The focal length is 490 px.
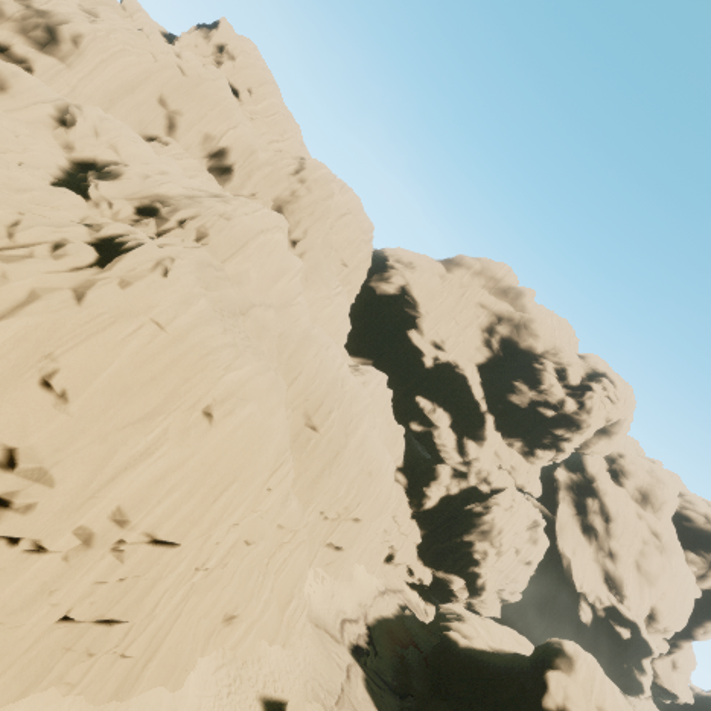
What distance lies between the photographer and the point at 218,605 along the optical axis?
811 inches

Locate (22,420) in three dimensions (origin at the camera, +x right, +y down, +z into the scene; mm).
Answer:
(-7734, 1563, 11782)

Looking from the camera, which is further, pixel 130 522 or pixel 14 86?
pixel 14 86

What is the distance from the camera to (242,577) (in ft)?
74.4

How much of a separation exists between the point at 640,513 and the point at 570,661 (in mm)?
55998

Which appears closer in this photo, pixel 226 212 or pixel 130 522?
pixel 130 522

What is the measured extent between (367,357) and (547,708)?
41557 millimetres

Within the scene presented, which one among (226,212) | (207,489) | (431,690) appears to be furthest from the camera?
(431,690)

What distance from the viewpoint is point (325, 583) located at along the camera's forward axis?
37.1 metres

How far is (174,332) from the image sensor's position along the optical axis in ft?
47.8

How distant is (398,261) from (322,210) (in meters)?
23.2

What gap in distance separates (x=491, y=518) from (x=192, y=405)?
47112mm

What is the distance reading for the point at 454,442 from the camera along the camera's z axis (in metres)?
57.8

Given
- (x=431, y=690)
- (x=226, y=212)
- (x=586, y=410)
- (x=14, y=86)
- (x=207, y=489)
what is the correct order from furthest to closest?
(x=586, y=410)
(x=431, y=690)
(x=14, y=86)
(x=226, y=212)
(x=207, y=489)

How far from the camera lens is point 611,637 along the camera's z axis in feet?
195

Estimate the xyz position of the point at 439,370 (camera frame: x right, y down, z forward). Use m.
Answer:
(10.90, 2.07, 61.76)

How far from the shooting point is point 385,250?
6830 centimetres

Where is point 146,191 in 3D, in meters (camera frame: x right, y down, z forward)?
(-9.04, -7.13, 22.27)

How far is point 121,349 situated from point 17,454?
3.37m

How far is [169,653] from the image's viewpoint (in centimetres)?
1747

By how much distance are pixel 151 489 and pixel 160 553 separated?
2.23 m

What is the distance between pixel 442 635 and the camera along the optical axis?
36.6 m

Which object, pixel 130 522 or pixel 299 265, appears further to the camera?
pixel 299 265
